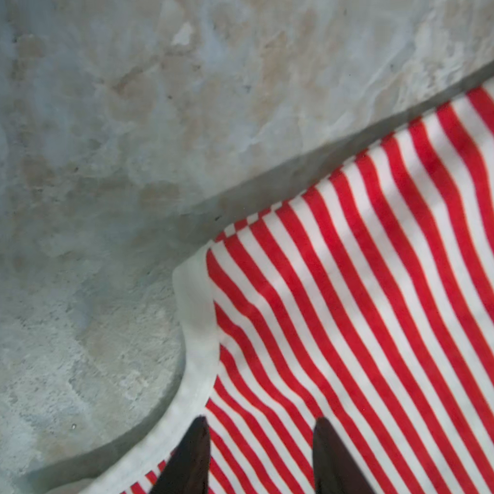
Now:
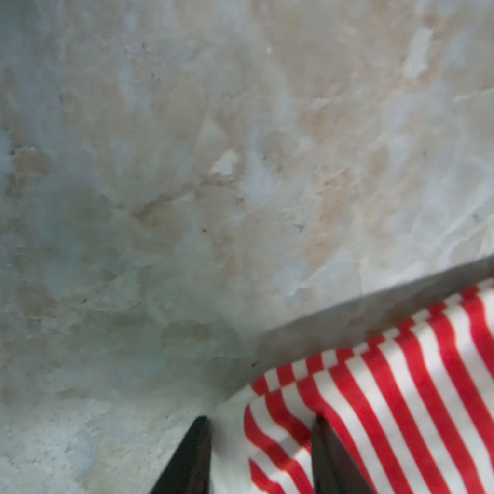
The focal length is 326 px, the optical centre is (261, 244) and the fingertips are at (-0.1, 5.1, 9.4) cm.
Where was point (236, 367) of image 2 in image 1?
[202, 222]
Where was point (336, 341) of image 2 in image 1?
[283, 192]
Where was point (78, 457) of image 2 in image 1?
[77, 316]
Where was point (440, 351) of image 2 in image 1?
[368, 189]
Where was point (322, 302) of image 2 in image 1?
[270, 156]
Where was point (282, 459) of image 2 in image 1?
[242, 303]
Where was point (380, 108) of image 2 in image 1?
out of view
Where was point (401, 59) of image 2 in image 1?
out of view
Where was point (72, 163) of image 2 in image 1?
[62, 45]
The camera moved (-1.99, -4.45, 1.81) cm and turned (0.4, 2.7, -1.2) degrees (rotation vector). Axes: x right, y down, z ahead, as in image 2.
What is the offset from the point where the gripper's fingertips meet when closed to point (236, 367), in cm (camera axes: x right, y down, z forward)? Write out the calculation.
In image 1: (202, 222)
Lens distortion: small
With the camera's turn undone = (202, 222) rotated by (-0.4, -2.7, 1.2) degrees = (186, 223)
Disparity in y = 223 - 367 = -144 px
Pixels from centre = 223 - 244 = -21 px
Depth = (focal length * move down - pixels from centre * move ahead) / disparity = (326 * (-4.45) - (-21) * 1.81) / (-144) = (-1450.7 - (-38.01)) / (-144) = -1412.69 / (-144) = 9.8 cm
Right of the camera ≈ -0.7 cm
Down from the camera ≈ 3.5 cm
From the fingertips = (right, down, depth) - fingertips = (-0.7, 3.5, 9.8) - (-0.1, 5.1, 9.4) = (-0.6, -1.6, 0.4) cm
Between the fingers? maybe
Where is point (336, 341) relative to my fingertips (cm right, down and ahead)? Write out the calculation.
In image 1: (283, 192)
Lens distortion: small
With the camera's turn undone = (283, 192) rotated by (-0.4, -2.7, 1.2) degrees = (269, 195)
Disparity in y = 195 - 341 = -146 px
Pixels from centre = 195 - 244 = -49 px
Depth = (focal length * move down - pixels from centre * move ahead) / disparity = (326 * (-4.45) - (-49) * 1.81) / (-146) = (-1450.7 - (-88.69)) / (-146) = -1362.01 / (-146) = 9.3 cm
Right of the camera ≈ 2.1 cm
Down from the camera ≈ 2.6 cm
From the fingertips = (right, down, depth) - fingertips = (2.1, 2.6, 9.3) - (-0.1, 5.1, 9.4) = (2.2, -2.5, -0.1) cm
Between the fingers? no
